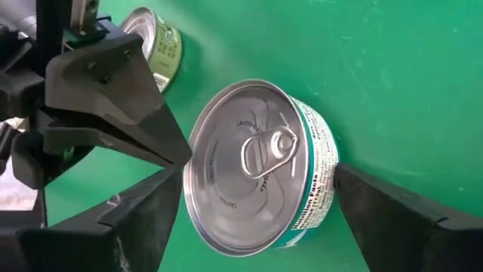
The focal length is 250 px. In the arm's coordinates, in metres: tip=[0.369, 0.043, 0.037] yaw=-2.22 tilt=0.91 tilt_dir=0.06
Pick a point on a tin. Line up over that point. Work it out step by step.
Tin: pixel (249, 166)
Going straight down, the gripper lands at: (267, 175)
Offset right in the picture ≈ -0.010 m
Offset up in the picture ≈ 0.005 m
Picture right, in the arm's axes = (cos(yaw), sin(yaw)) = (cos(-2.22), sin(-2.22)) = (-0.605, -0.797)
Picture up, in the arm's axes = (-sin(yaw), cos(yaw)) = (0.797, -0.605)
Move = offset right × picture right + offset up × picture up = -0.010 × (-0.605, -0.797) + 0.005 × (0.797, -0.605) = (0.010, 0.005) m
New position = tip + move = (0.369, 0.043) + (0.010, 0.005) = (0.379, 0.048) m
Length of the move = √(0.010² + 0.005²) = 0.011 m
Lined up before the move (within 0.02 m)? 0.011 < 0.02, so yes
